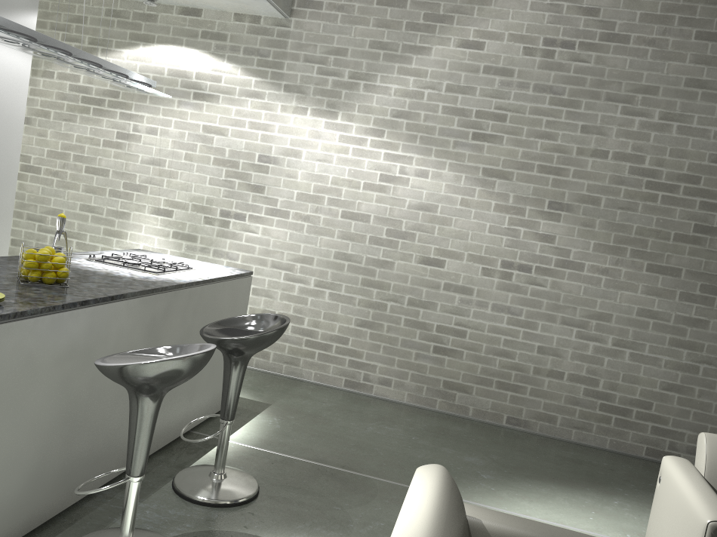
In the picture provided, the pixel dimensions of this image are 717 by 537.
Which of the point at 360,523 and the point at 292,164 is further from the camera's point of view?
the point at 292,164

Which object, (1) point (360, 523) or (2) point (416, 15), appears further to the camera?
(2) point (416, 15)

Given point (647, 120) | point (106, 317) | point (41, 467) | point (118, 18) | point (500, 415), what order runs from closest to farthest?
point (41, 467)
point (106, 317)
point (647, 120)
point (500, 415)
point (118, 18)

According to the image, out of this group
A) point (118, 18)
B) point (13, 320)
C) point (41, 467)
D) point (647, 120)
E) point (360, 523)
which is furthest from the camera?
point (118, 18)

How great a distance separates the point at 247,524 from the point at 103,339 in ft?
3.60

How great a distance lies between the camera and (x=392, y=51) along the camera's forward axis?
17.8 ft

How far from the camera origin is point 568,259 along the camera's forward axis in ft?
17.1

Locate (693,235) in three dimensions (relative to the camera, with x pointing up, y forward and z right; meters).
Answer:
(0.25, 5.01, 2.52)

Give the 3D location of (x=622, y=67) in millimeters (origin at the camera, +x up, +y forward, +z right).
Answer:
(1522, 5052, 1996)

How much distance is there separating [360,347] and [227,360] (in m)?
2.36

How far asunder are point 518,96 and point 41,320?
3.93m

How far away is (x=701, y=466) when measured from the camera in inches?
134

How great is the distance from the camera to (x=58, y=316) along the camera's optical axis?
268cm

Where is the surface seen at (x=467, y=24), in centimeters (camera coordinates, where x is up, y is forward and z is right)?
(193, 528, 86)

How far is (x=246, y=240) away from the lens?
5.78m

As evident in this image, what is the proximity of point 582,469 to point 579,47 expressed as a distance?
3131 mm

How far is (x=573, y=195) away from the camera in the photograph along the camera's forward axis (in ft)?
17.0

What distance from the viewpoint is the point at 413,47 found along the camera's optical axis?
538 centimetres

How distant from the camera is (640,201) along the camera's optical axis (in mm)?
5078

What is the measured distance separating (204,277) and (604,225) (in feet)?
10.0

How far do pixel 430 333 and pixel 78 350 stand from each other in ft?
10.5

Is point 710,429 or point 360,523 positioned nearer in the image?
point 360,523

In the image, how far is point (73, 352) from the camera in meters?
2.83
